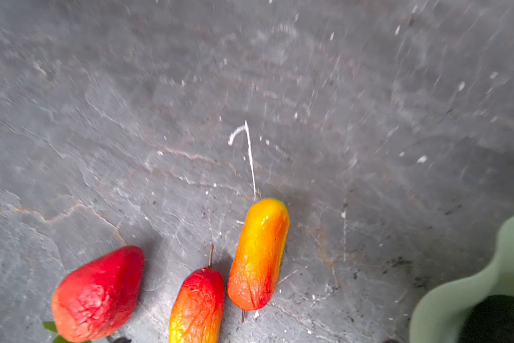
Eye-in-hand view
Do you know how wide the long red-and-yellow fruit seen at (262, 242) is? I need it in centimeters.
Somewhere near 3.3 cm.

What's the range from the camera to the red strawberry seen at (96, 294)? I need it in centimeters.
I'd say 18.4 cm.

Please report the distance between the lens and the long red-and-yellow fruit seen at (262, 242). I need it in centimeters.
Looks like 18.0 cm.

